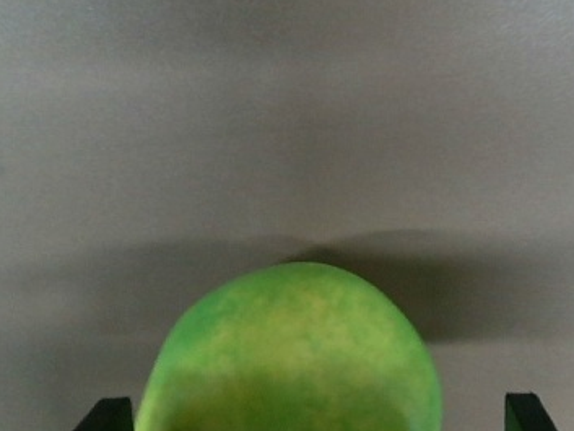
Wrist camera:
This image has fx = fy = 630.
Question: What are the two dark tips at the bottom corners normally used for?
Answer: They are normally used for grasping and holding objects.

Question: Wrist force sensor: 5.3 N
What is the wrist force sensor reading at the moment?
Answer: The wrist force sensor reads 5.3 N.

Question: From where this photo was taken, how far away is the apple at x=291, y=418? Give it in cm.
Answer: about 14 cm

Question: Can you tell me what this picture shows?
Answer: A rounded, green, fruit-like object sits on a plain grey surface, with two dark gripper tips at the bottom edge.

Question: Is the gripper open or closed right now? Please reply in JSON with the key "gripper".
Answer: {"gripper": "open"}

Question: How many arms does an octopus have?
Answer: An octopus has eight arms.

